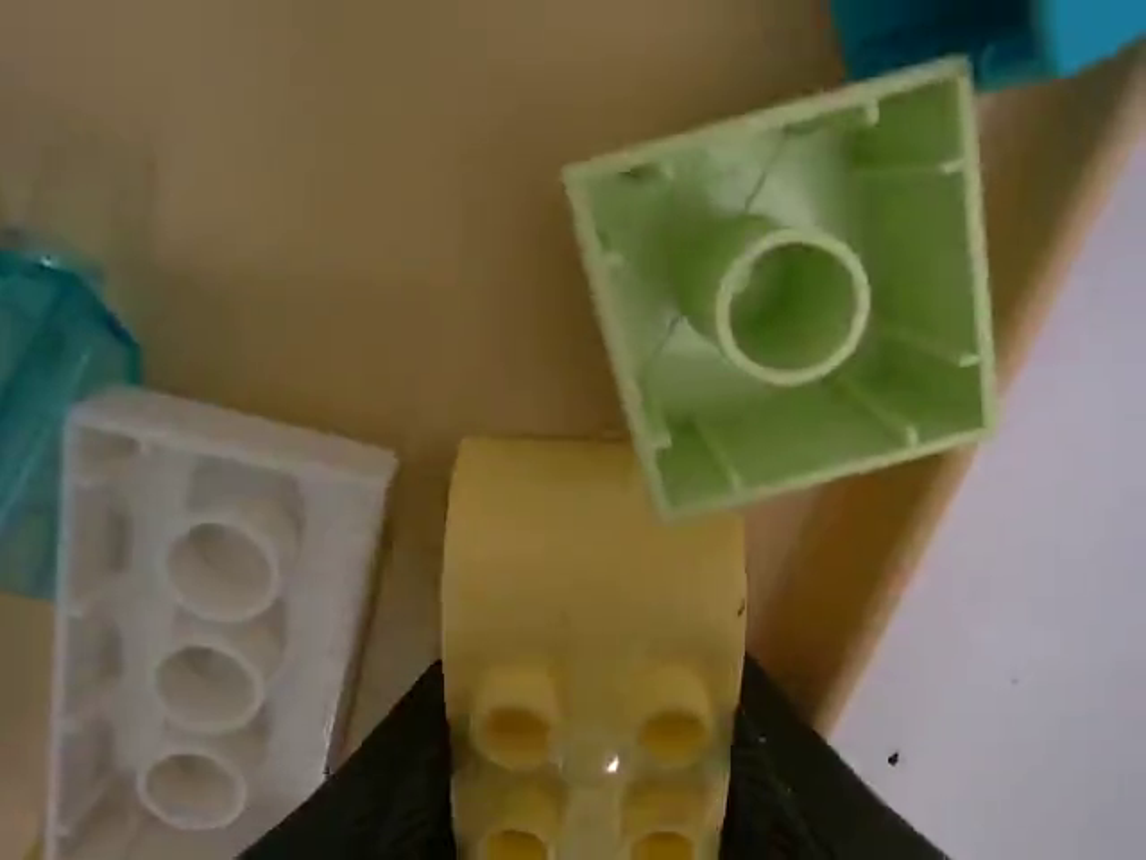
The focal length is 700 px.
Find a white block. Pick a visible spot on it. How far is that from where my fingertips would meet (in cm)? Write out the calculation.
Where the fingertips would meet: pixel (592, 690), depth ≈ 9.5 cm
White block: pixel (213, 619), depth ≈ 8.0 cm
Forward = object depth - fingertip depth = 8.0 - 9.5 = -1.5 cm
Right of the fingertips ≈ -4.3 cm
Down from the fingertips ≈ -1.4 cm
Total distance = √(forward² + right² + down²) = √((-1.5)² + (-4.3)² + (-1.4)²) = 4.8 cm
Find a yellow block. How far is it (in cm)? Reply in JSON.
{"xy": [595, 558], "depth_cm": 7.1}
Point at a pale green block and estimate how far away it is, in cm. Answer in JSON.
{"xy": [788, 287], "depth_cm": 6.4}
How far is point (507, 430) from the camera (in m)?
0.086
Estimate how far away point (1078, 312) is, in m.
0.085
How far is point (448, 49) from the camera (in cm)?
7.2
